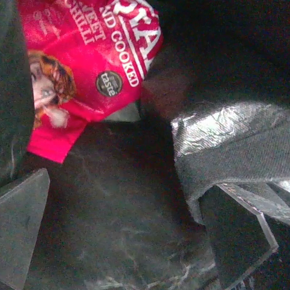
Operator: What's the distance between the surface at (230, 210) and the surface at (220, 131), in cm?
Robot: 4.0 cm
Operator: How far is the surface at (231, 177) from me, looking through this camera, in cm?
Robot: 12.1 cm
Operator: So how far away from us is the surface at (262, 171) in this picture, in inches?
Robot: 4.7 in
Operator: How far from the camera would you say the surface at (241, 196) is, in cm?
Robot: 10.5 cm
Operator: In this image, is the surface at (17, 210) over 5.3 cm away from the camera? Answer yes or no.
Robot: yes
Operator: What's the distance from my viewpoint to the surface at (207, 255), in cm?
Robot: 19.5 cm
